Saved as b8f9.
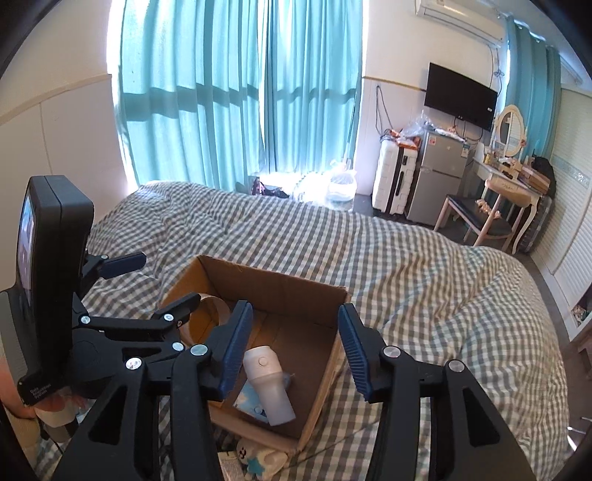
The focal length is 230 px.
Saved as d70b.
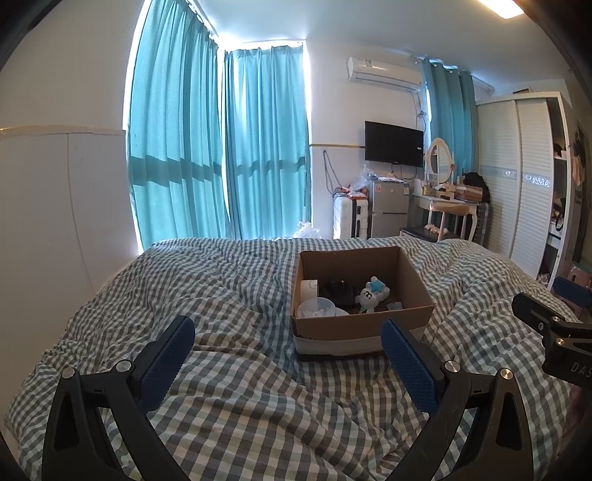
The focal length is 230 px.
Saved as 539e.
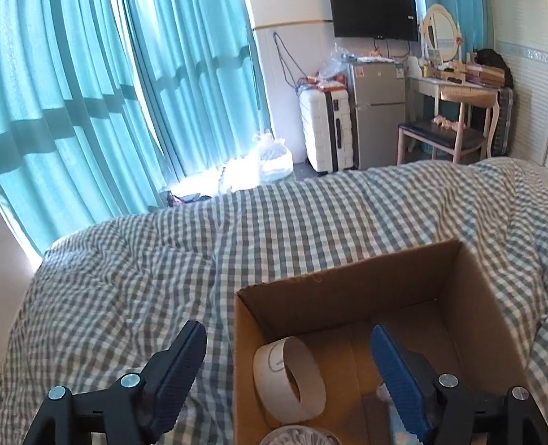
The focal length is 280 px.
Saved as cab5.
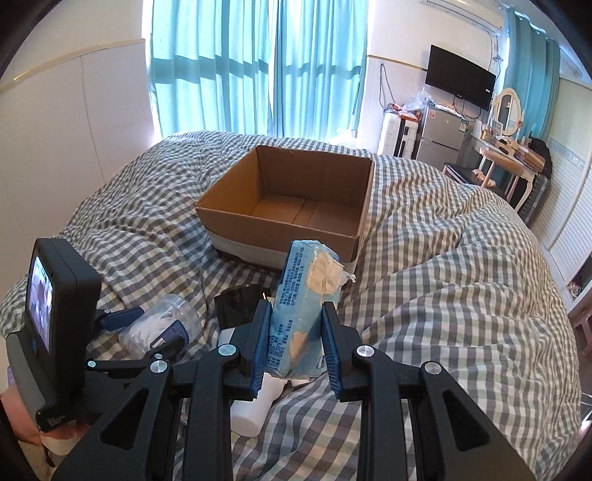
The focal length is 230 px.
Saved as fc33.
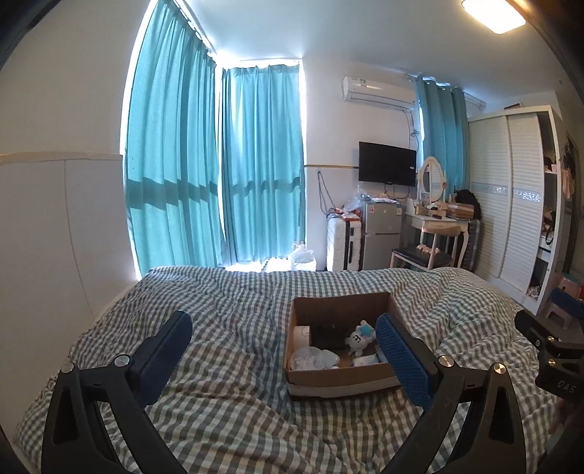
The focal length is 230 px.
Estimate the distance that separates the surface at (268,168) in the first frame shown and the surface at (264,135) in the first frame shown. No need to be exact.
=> They're about 368 mm apart.
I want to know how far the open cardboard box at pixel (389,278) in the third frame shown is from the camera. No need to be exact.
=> 241 mm from the camera.
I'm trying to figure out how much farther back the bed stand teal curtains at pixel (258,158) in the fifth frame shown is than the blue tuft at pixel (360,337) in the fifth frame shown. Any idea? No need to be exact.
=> 1890 mm farther.
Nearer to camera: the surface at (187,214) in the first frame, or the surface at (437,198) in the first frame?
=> Pretty sure it's the surface at (187,214) in the first frame.
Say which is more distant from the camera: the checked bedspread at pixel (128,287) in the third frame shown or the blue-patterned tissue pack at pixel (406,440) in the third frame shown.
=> The checked bedspread, it's more distant.
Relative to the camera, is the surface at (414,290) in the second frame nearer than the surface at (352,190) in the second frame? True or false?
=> True
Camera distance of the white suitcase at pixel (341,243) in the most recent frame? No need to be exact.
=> Depth: 2061 mm.
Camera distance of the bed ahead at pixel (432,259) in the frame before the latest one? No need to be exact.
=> Around 311 mm.
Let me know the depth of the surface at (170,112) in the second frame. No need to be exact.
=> Looks like 1090 mm.
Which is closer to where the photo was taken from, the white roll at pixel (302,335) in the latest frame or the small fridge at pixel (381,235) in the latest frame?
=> The white roll is nearer.
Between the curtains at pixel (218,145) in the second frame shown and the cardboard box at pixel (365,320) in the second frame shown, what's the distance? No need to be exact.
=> That's roughly 2320 mm.
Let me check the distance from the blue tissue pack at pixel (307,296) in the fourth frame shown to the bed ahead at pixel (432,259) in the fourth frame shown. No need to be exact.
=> ~290 mm
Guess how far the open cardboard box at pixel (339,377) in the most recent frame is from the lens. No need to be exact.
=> Its depth is about 302 mm.
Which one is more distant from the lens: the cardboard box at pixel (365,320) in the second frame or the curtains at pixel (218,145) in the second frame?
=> That would be the curtains.
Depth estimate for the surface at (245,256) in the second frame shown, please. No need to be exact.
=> I'd estimate 714 mm.
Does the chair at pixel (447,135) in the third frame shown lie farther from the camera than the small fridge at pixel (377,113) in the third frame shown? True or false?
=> False
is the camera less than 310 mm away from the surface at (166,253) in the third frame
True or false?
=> False
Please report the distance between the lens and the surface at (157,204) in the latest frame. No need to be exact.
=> Roughly 1148 mm from the viewpoint.
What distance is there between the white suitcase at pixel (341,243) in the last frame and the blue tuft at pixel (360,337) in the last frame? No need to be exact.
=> roughly 1702 mm
